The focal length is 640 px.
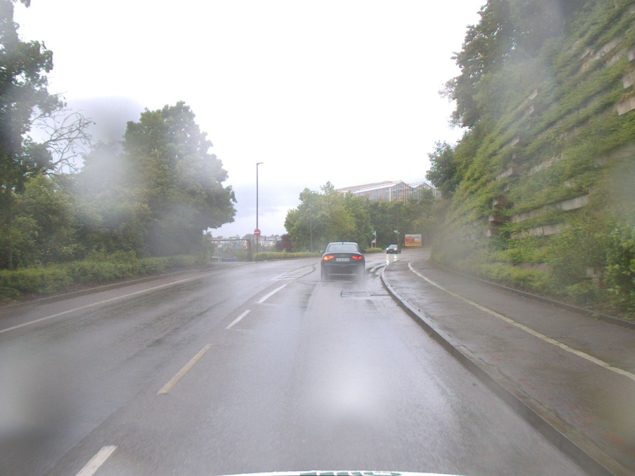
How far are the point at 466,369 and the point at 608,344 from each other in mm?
2042

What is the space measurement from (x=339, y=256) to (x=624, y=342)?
54.5ft

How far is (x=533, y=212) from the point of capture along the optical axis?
836 inches

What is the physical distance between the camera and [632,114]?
1337 centimetres

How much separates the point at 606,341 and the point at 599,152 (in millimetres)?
6997

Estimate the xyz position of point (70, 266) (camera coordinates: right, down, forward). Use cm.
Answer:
(-694, 77, 1799)

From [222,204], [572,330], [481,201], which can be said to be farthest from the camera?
[222,204]

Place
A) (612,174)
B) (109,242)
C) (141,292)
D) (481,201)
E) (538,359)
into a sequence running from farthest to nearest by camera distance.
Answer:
(481,201) > (109,242) > (141,292) > (612,174) > (538,359)

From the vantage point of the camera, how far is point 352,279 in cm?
2406

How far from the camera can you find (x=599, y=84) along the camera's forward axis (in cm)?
1742

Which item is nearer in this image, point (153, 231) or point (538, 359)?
point (538, 359)

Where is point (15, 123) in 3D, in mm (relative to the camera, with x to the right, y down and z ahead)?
(-5317, -1912, 11256)

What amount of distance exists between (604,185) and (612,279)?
3.03 m

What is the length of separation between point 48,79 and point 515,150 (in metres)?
17.6

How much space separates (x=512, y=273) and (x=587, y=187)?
293 cm

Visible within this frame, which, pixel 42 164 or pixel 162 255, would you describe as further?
pixel 162 255

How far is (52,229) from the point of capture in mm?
18715

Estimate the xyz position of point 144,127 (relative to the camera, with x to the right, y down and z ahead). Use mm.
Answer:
(-9567, -5818, 35317)

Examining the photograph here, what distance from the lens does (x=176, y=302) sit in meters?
15.0

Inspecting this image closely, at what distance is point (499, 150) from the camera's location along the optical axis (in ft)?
92.1

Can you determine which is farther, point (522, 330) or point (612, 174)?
point (612, 174)

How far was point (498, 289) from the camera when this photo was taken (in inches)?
645

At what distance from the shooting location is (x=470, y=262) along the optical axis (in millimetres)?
21631
